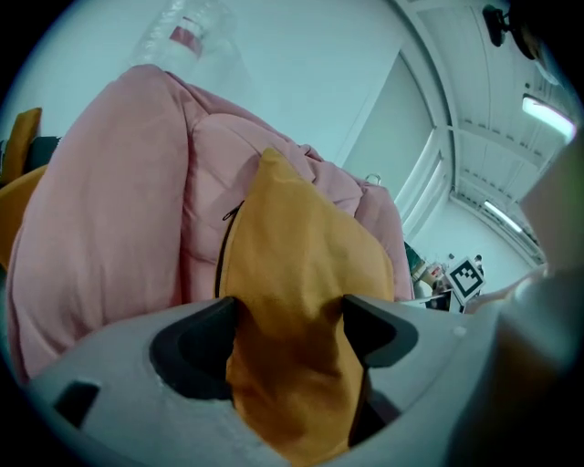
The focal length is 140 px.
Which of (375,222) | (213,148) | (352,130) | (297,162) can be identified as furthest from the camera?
(352,130)

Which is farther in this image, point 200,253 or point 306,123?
point 306,123

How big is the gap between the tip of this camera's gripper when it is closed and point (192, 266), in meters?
0.138

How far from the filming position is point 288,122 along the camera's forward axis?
0.681m

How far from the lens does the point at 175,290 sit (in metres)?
0.123

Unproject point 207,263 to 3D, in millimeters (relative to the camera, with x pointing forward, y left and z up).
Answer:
(157, 107, -42)

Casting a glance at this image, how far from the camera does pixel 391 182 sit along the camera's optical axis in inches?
61.52

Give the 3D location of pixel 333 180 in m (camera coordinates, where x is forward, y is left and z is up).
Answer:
(0.258, -0.082, 0.099)

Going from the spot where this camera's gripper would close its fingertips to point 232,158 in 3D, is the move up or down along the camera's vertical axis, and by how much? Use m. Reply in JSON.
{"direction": "up", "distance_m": 0.144}

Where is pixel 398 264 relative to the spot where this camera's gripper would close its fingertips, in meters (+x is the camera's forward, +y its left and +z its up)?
(0.192, -0.268, -0.035)

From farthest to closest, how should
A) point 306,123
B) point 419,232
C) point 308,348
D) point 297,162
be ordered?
1. point 419,232
2. point 306,123
3. point 297,162
4. point 308,348

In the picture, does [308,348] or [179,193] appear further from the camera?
[179,193]

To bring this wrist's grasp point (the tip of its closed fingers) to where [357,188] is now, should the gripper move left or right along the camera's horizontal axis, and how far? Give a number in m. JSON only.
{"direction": "right", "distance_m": 0.158}

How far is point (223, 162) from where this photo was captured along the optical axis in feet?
0.492

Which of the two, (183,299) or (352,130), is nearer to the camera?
(183,299)

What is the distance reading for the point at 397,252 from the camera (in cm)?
30.9

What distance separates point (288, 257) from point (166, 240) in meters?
0.129

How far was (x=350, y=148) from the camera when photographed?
915mm

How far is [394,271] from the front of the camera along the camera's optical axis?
0.296m

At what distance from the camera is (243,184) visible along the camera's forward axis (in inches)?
6.36

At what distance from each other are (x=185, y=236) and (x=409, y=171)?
2550 mm

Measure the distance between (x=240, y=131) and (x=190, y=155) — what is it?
0.240 feet

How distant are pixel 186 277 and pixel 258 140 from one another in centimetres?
20.4

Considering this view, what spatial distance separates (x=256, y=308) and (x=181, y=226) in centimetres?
13.4

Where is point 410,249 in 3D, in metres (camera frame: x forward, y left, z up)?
(1.218, -1.275, -0.211)

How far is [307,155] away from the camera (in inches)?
10.30

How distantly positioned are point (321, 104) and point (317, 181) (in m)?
0.835
